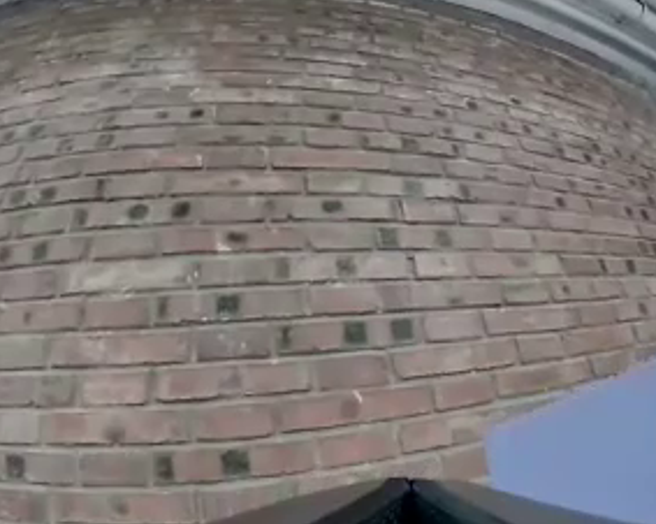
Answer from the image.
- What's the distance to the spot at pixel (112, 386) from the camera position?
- 0.493 m
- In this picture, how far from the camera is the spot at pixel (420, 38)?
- 0.948 m
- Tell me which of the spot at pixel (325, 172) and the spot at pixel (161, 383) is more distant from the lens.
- The spot at pixel (325, 172)
